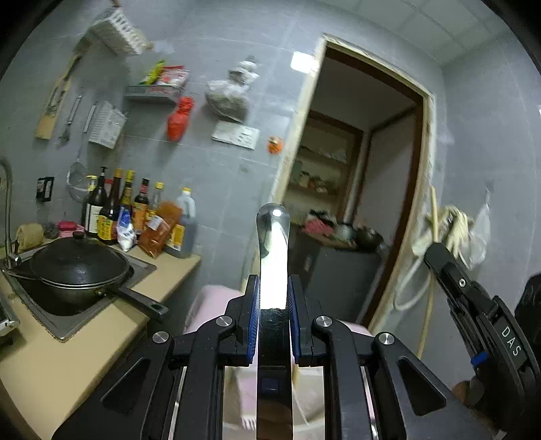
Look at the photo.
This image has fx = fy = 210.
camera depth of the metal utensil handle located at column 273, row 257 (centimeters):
12.6
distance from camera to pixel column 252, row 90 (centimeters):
72.9
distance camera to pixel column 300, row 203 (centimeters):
215.6
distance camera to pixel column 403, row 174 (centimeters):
124.0
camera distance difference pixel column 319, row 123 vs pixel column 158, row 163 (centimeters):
128.5
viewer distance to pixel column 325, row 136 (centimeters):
207.3
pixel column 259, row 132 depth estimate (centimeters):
76.0
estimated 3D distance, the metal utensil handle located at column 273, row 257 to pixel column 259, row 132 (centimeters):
74.9
